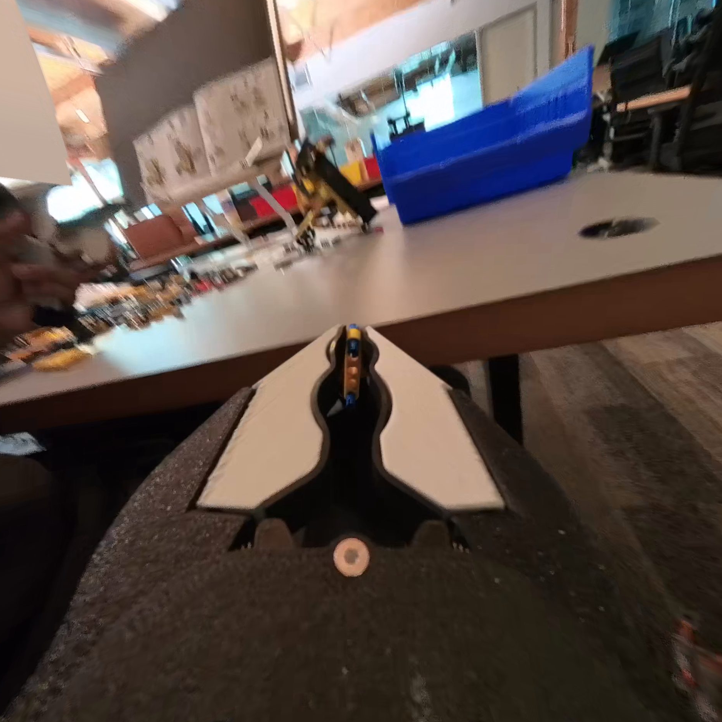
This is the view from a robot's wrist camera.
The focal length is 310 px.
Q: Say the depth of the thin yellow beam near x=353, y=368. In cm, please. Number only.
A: 12.7
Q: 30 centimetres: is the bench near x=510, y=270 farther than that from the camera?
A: No.
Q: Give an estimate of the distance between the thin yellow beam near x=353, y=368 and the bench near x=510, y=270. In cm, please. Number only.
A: 10.9
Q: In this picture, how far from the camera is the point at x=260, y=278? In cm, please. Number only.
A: 37.8
